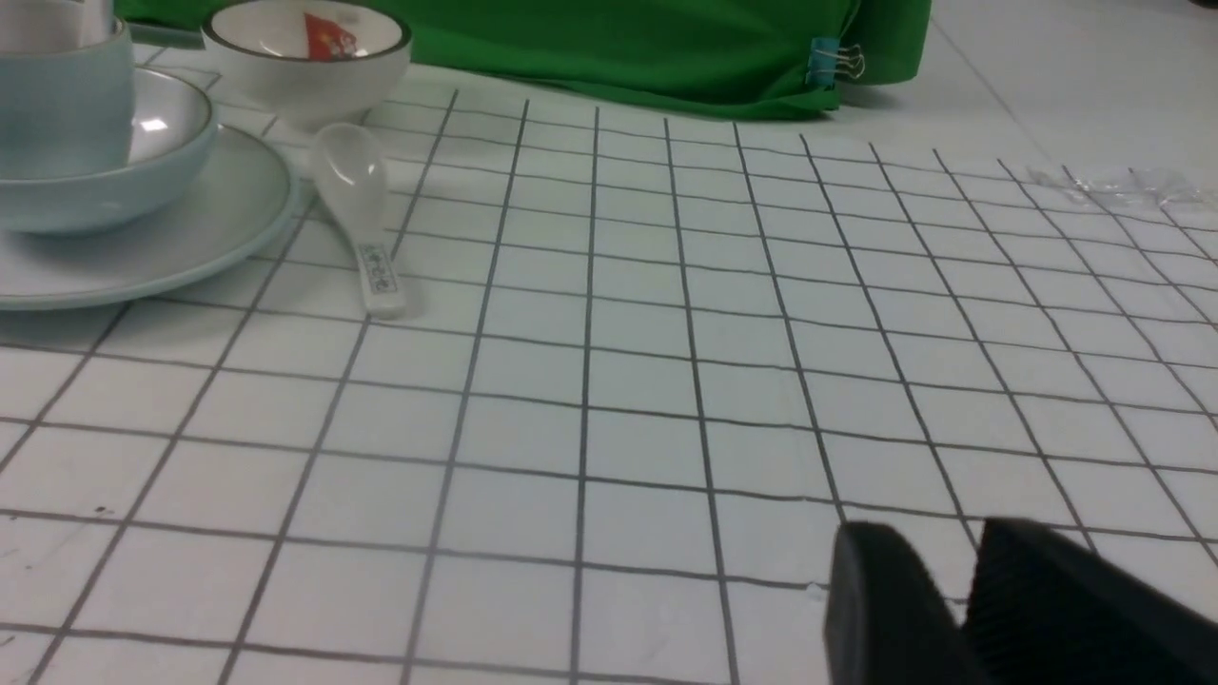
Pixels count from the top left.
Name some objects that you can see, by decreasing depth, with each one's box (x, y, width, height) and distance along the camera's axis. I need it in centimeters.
- binder clip: [805, 38, 61, 50], 61.7 cm
- clear plastic wrapper: [1028, 167, 190, 42], 61.5 cm
- green cloth: [116, 0, 815, 120], 61.3 cm
- white bowl: [202, 0, 210, 129], 51.6 cm
- white spoon: [310, 123, 95, 195], 43.7 cm
- light blue plate: [0, 127, 300, 183], 41.4 cm
- light blue bowl: [0, 68, 218, 168], 40.4 cm
- light blue cup: [0, 0, 134, 180], 34.4 cm

